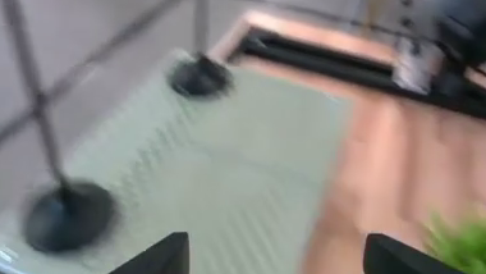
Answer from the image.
- Tell me if the tall black holder located at <68, 218> is further right than the fingers.
- no
- Along the approach axis only, how far from the fingertips to the tall black holder located at <68, 218>? I need it in millimetres.
- 174 mm
